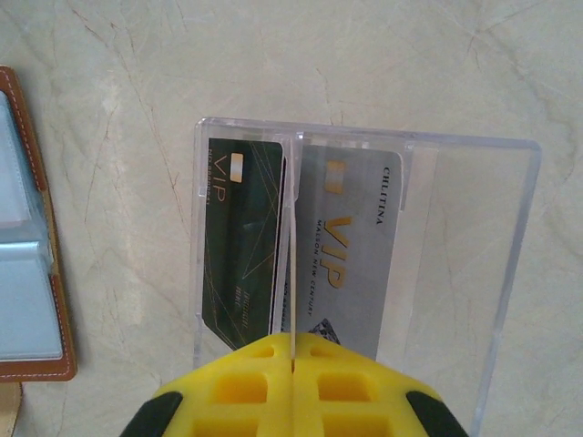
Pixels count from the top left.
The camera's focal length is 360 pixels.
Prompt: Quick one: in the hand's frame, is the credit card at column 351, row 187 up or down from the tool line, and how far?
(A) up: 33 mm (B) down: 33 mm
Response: A

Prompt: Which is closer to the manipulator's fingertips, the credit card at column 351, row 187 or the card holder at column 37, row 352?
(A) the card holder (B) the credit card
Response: B

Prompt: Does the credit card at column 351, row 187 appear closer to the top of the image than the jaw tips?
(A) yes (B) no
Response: A

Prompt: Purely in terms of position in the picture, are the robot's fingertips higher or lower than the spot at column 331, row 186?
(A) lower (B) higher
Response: A

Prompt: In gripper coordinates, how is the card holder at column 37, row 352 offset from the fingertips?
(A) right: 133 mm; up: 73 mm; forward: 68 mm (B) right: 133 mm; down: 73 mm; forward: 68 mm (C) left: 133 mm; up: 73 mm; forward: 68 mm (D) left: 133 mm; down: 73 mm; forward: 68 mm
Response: D

